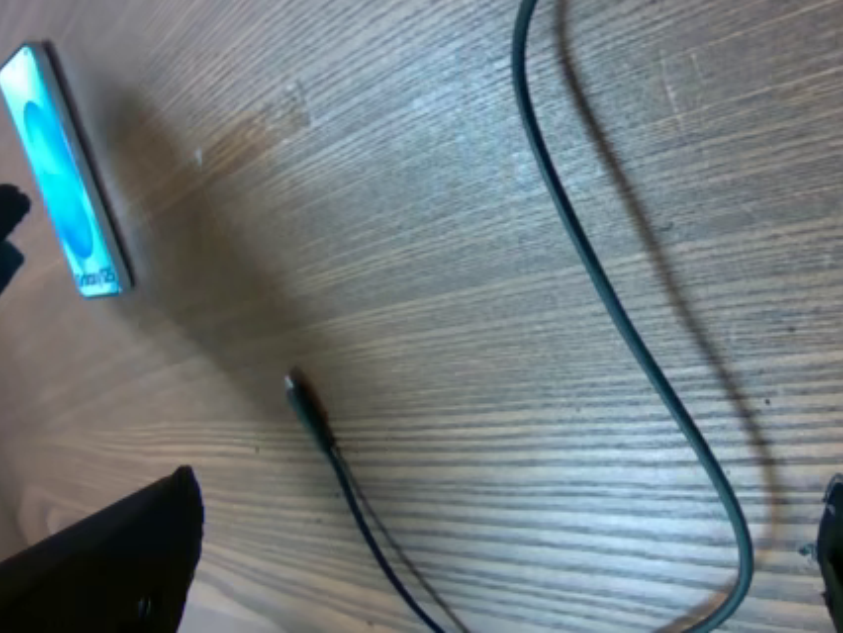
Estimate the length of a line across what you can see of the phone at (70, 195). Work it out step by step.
True span ≈ 14.5 cm
Edges: (18, 50), (106, 296)
Span in pixels = √((106 - 18)² + (296 - 50)²) = 261 px
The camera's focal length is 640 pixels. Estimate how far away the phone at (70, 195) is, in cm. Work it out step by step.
Depth = focal length × true span / span in pixels = 640 × 14.5 / 261 = 35.6 cm
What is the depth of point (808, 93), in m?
0.144
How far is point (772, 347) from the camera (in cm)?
16.6
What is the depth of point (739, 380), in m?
0.174
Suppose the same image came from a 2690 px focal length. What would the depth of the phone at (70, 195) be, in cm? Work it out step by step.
Depth = focal length × true span / span in pixels = 2690 × 14.5 / 261 = 149.4 cm
